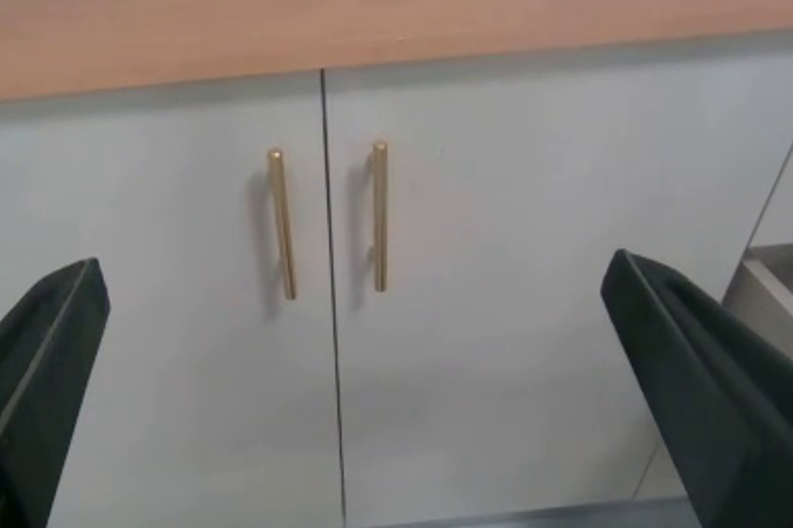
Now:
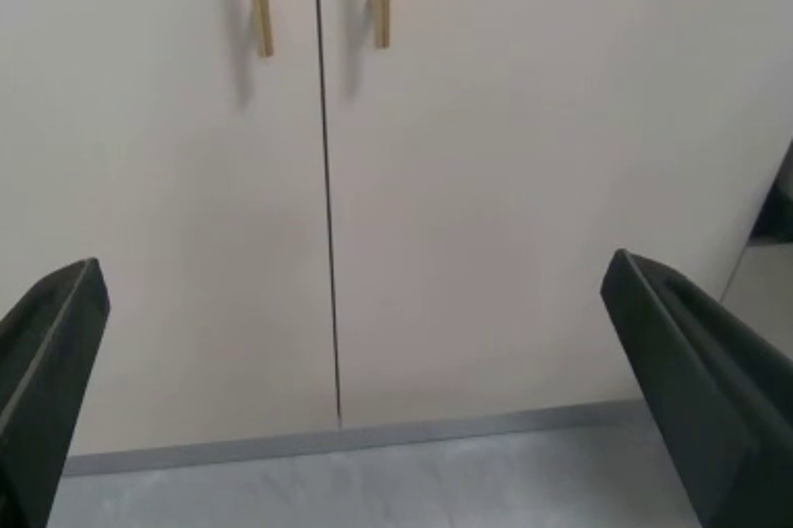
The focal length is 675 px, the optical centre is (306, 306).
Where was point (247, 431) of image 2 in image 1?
out of view
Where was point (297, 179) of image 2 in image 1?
[311, 363]
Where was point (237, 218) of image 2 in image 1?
[262, 389]
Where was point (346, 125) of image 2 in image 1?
[351, 328]
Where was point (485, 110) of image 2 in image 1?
[462, 316]
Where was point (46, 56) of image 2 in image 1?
[118, 293]
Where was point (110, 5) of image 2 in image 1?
[170, 261]
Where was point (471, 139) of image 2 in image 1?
[451, 334]
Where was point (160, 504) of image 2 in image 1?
out of view
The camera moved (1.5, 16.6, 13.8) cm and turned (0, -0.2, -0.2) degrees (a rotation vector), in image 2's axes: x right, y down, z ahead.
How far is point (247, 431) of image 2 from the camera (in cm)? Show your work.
In image 1: out of view, so can't triangulate
Depth by eye ≈ 79.3 cm
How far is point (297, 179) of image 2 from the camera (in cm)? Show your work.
In image 1: (311, 363)
Lens distortion: small
Corrected for the turn = (311, 363) rotated by (0, 0.2, 0.2) degrees = (313, 363)
Shift in y = 363 - 179 = 184 px
Pixels from centre = 363 - 306 = 57 px
Depth = (focal length * move down - pixels from centre * move ahead) / shift = (675 * 16.6 - 57 * 13.8) / 184 = (11205 - 786.6) / 184 = 10418.4 / 184 = 56.6 cm
